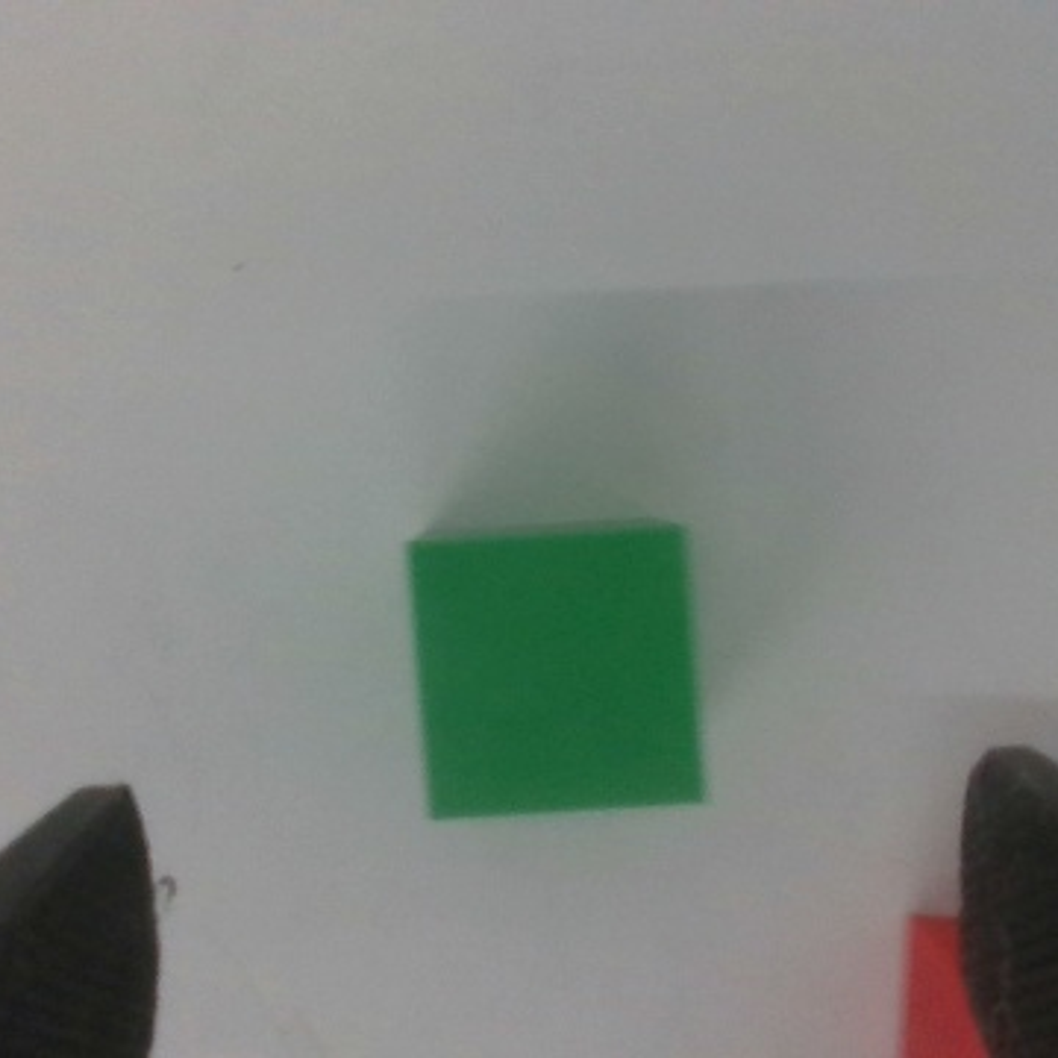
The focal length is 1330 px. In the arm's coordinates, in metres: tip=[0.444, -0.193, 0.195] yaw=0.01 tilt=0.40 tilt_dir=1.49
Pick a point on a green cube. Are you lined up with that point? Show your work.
Green cube: at (551, 606)
Where the gripper would land: (542, 707)
Offset right in the picture ≈ 0.002 m
Offset up in the picture ≈ 0.017 m
Picture right, in the arm's axes = (cos(yaw), sin(yaw)) = (cos(0.01), sin(0.01)) = (1.000, 0.010)
Picture up, in the arm's axes = (-sin(yaw), cos(yaw)) = (-0.010, 1.000)
Move = offset right × picture right + offset up × picture up = 0.002 × (1.000, 0.010) + 0.017 × (-0.010, 1.000) = (0.002, 0.017) m
Goal = tip + move = (0.444, -0.193) + (0.002, 0.017) = (0.446, -0.176) m
Distance to move = √(0.002² + 0.017²) = 0.017 m
Lined up (within 0.02 m)? 0.017 < 0.02, so yes
